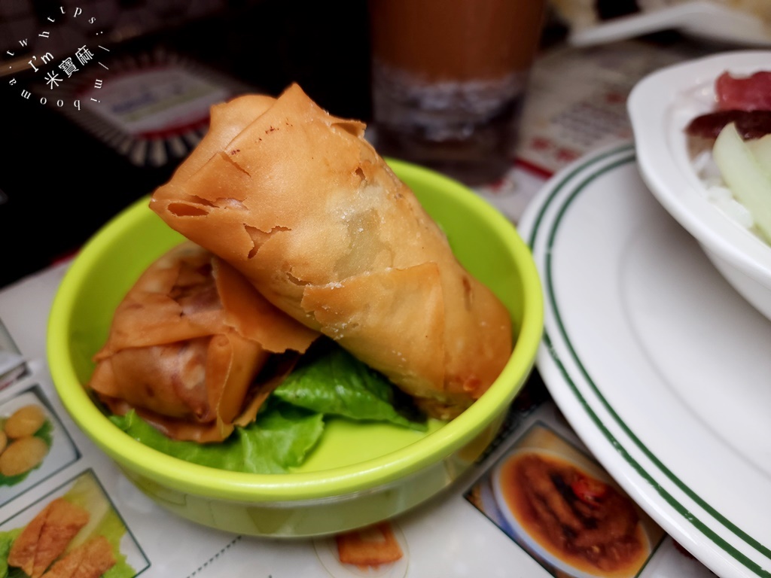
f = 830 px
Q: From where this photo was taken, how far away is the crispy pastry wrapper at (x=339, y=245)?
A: About 8.5 inches from the camera.
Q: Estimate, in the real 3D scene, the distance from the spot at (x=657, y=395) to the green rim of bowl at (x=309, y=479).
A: About 4.4 inches.
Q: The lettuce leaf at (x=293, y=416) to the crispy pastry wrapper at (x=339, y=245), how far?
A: Just about 2.5 inches.
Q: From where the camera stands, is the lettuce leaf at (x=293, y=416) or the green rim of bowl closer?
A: The green rim of bowl is nearer the lens.
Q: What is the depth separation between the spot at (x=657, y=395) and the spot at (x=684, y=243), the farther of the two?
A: 2.5 inches behind.
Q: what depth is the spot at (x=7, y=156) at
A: Approximately 12.2 inches.
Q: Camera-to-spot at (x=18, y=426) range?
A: 10.2 inches, roughly.
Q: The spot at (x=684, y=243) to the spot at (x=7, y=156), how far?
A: It's about 10.1 inches.
